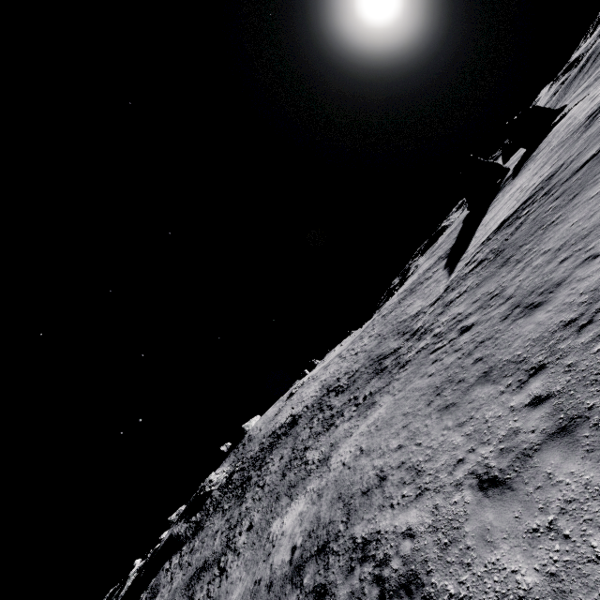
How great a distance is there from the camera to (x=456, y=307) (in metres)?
17.1

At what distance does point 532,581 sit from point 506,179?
47031mm

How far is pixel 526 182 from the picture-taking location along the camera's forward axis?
24797mm

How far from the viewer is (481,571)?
4668mm

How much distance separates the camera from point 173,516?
197ft

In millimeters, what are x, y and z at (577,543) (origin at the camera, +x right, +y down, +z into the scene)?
(3448, 3028, 3734)

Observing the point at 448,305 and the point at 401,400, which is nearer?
the point at 401,400

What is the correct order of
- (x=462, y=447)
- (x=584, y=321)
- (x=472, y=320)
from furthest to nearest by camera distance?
1. (x=472, y=320)
2. (x=462, y=447)
3. (x=584, y=321)

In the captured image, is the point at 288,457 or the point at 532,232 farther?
the point at 288,457

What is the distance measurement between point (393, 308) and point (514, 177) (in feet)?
67.9

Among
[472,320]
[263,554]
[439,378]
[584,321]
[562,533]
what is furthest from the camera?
[263,554]

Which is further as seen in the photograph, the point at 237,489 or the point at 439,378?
the point at 237,489

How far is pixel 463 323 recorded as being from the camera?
1420cm

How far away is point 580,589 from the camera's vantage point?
3.38m

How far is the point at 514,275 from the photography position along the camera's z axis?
1271cm

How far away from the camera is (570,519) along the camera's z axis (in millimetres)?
3998

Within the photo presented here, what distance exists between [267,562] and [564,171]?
26.3 meters

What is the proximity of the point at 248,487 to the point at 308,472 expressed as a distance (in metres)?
17.3

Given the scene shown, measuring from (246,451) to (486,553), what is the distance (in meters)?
54.0

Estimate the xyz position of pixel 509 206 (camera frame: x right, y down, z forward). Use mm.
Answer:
(16926, -7535, 24234)

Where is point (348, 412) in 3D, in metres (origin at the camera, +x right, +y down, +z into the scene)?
(3.79, 8.80, 23.56)

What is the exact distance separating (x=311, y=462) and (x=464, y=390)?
16151 millimetres

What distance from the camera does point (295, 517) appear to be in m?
16.5
